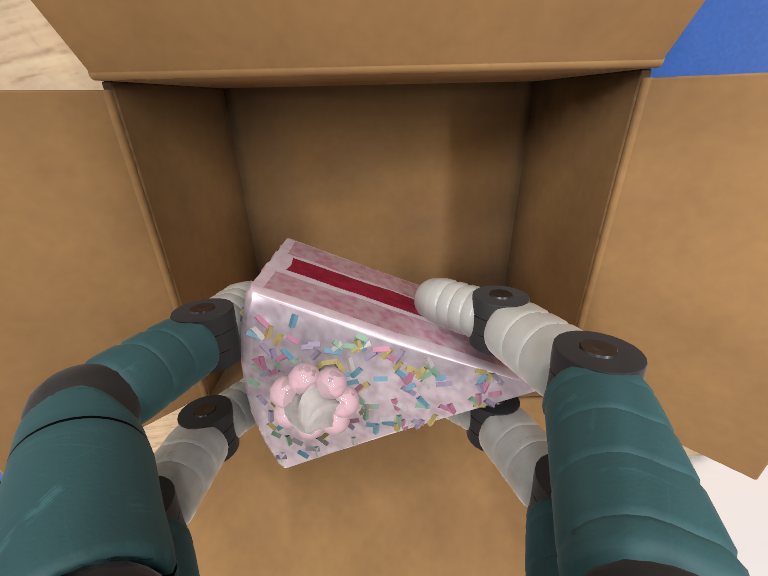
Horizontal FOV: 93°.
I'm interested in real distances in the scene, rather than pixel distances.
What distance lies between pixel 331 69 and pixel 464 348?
4.07 inches

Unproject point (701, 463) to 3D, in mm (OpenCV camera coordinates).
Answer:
(335, 185, 387)

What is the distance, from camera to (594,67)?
12.6 cm

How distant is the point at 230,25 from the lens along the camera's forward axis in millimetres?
112

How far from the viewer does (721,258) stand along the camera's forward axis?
133 millimetres

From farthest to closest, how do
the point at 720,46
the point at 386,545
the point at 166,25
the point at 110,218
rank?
1. the point at 720,46
2. the point at 386,545
3. the point at 110,218
4. the point at 166,25

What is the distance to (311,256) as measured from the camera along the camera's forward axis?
132 mm

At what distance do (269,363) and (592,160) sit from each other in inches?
6.31

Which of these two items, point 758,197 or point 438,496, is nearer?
point 758,197

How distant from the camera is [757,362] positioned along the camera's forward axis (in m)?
0.14

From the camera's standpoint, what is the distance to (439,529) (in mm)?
174

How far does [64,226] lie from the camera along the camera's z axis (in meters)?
0.14

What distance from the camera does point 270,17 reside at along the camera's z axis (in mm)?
110

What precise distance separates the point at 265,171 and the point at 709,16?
28.2cm

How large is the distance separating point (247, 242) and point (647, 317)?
23.9cm

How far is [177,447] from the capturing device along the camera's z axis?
0.336 ft

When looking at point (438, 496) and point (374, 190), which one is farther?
point (374, 190)

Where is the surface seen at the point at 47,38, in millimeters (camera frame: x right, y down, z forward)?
(-200, -149, 218)

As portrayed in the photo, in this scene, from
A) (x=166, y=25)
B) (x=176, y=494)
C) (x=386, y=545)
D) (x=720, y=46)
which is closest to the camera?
(x=176, y=494)

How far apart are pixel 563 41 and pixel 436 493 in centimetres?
19.3

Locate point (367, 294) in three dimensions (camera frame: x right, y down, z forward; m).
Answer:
(-0.005, 0.002, 0.122)

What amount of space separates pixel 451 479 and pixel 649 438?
14.8cm

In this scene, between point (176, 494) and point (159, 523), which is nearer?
point (159, 523)
